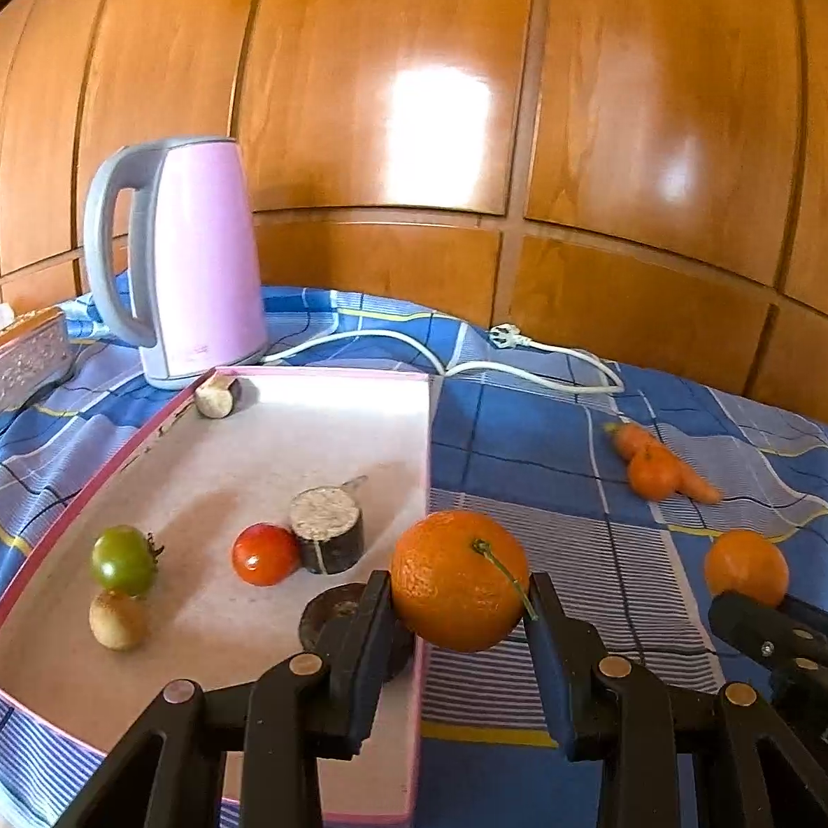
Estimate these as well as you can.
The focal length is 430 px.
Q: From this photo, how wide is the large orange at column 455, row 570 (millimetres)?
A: Approx. 37 mm.
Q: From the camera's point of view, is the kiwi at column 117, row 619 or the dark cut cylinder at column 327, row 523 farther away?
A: The dark cut cylinder.
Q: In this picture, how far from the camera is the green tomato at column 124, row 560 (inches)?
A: Approx. 5.6 in.
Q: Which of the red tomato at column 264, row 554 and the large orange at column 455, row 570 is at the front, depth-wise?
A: The large orange.
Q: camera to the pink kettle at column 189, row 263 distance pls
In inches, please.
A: Approx. 11.4 in.
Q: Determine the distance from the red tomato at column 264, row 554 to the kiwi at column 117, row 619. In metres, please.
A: Approx. 0.072 m.
